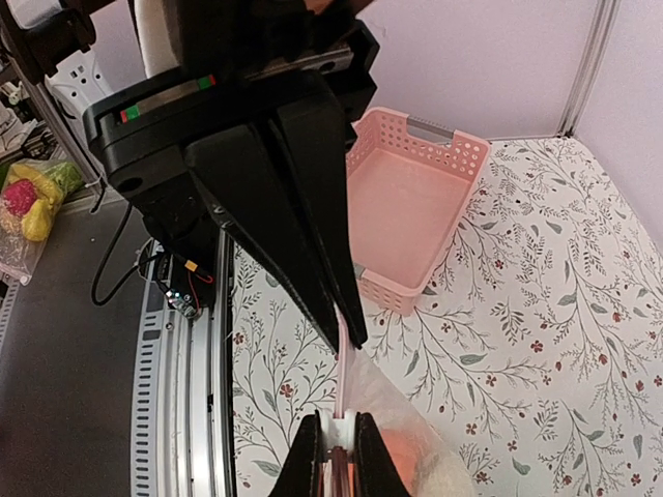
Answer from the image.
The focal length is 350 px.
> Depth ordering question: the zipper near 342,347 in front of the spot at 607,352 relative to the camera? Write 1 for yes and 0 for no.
1
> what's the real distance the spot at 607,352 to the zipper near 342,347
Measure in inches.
About 18.0in
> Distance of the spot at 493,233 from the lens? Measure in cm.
About 48.9cm
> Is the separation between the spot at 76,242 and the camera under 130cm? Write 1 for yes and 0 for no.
1
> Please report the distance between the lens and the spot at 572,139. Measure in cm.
About 61.4cm
